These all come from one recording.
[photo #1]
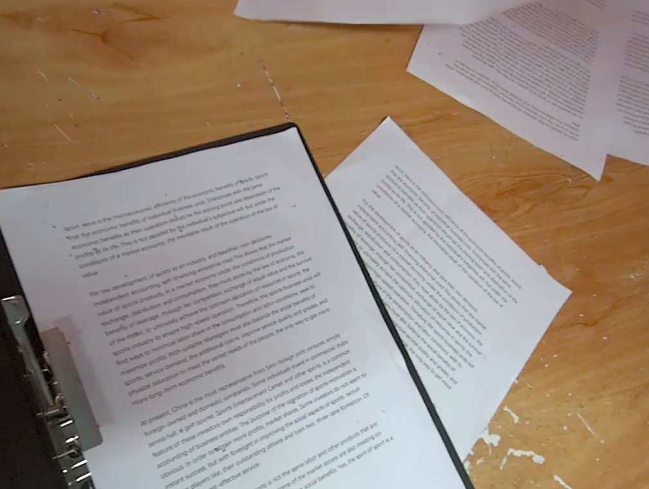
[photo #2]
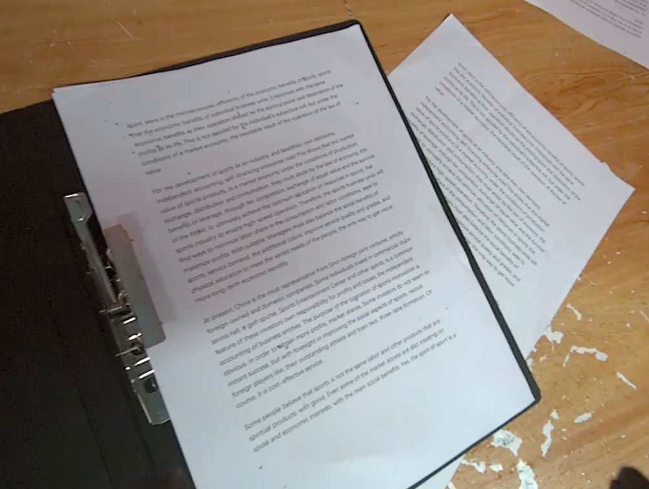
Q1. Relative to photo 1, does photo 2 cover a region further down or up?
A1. Down

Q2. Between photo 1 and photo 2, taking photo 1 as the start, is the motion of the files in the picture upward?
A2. Yes

